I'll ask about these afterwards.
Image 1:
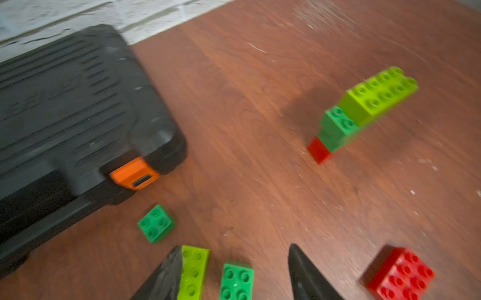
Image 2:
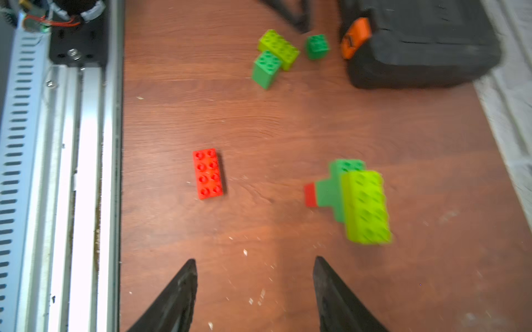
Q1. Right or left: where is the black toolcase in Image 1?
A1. Left.

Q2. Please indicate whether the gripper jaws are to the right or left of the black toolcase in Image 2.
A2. Left.

